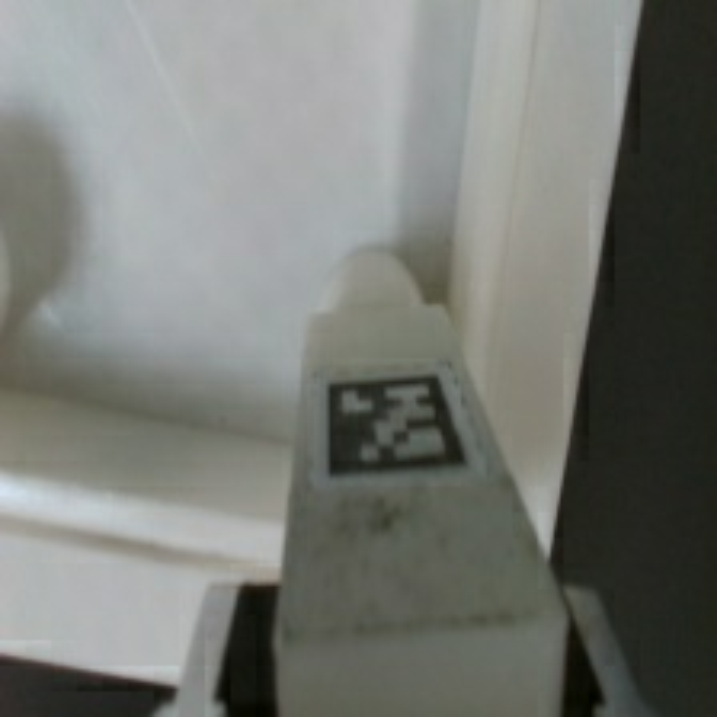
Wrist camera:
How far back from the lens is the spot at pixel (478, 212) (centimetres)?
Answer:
11.4 cm
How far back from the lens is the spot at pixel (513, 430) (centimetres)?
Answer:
12.0 cm
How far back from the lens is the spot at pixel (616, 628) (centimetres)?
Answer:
16.4 cm
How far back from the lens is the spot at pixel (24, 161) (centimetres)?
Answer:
13.0 cm
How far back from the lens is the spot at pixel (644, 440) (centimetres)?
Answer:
15.2 cm
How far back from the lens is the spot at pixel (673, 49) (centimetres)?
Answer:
13.2 cm
